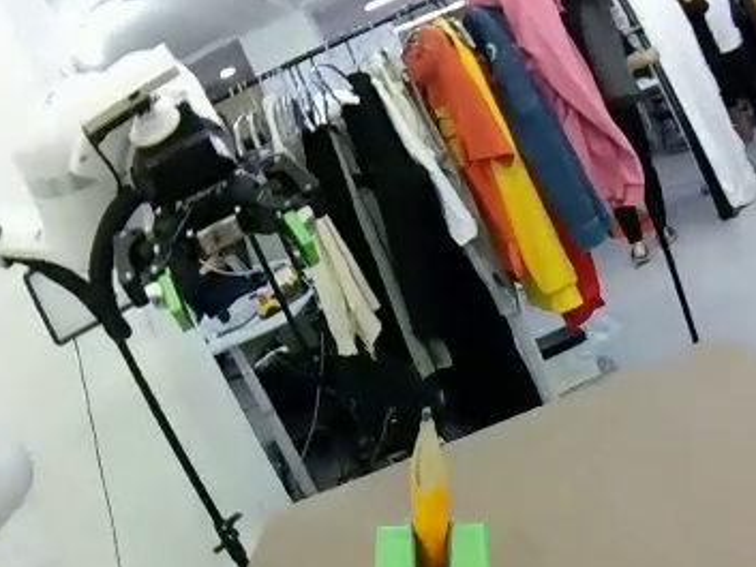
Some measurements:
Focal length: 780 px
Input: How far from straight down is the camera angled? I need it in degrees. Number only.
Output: 80
